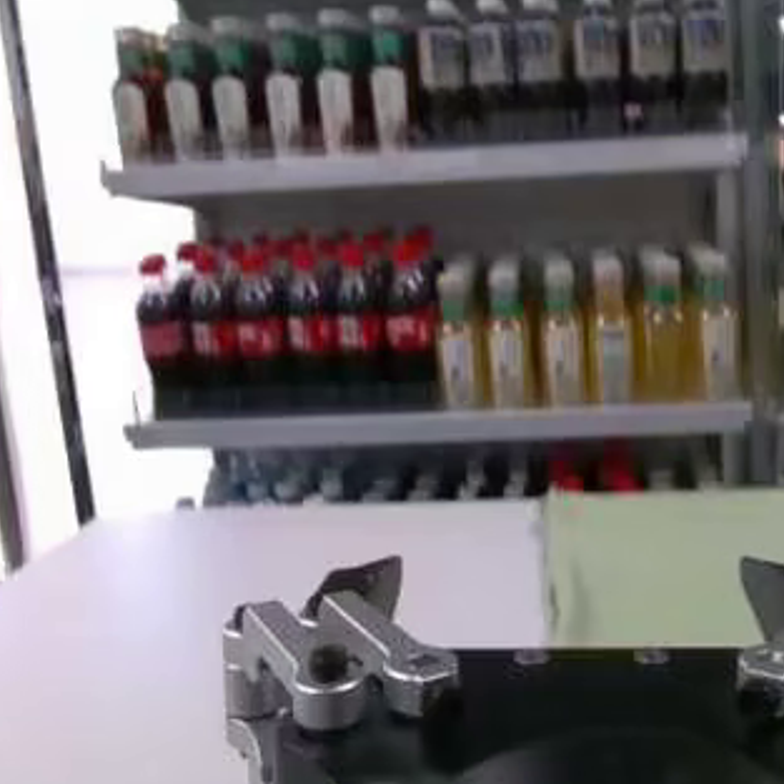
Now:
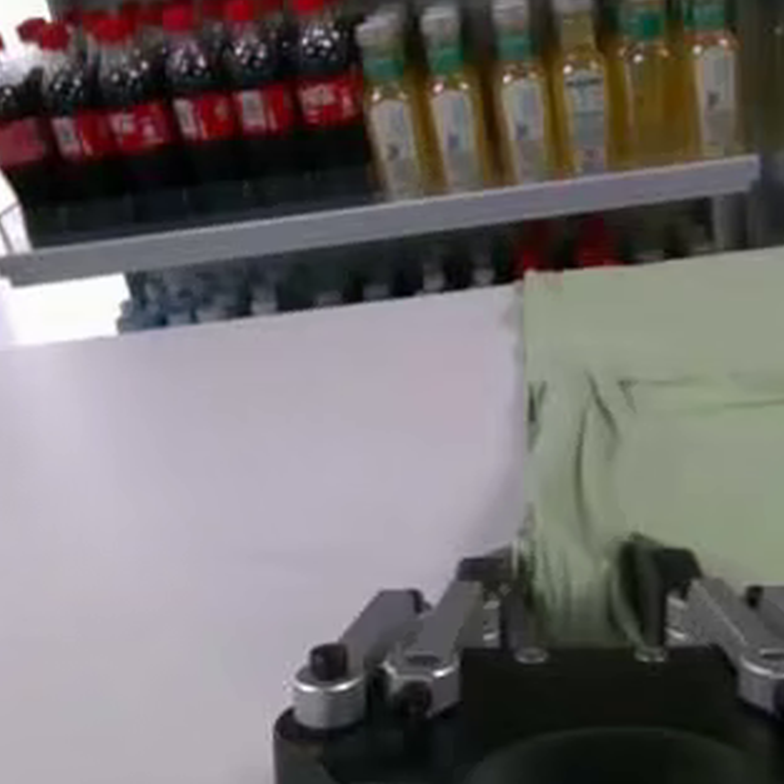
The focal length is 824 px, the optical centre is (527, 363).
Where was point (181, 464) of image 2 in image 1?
[311, 590]
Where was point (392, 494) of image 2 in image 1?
[444, 620]
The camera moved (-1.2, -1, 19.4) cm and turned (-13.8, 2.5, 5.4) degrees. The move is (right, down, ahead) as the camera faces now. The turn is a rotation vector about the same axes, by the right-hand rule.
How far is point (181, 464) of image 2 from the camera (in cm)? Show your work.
Same point in image 1: (311, 590)
Lens distortion: small
Corrected for the turn = (311, 590) rotated by (13.8, -2.5, -5.4) degrees = (294, 408)
Disparity in x = 294 − 181 = 113 px
Pixels from centre = 294 − 527 = -233 px
Depth = (focal length × move right − pixels from centre × move ahead) / disparity = (824 × (-1.2) − (-233) × 19.4) / 113 = (-988.8 − (-4520.2)) / 113 = 3531.4 / 113 = 31.3 cm
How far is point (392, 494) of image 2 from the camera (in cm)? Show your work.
Same point in image 1: (444, 620)
Lens distortion: small
Corrected for the turn = (444, 620) rotated by (13.8, -2.5, -5.4) degrees = (426, 423)
Disparity in y = 423 − 494 = -71 px
Pixels from centre = 423 − 363 = 60 px
Depth = (focal length × move down − pixels from centre × move ahead) / disparity = (824 × (-1) − 60 × 19.4) / (-71) = (-824 − 1164) / (-71) = -1988 / (-71) = 28.0 cm
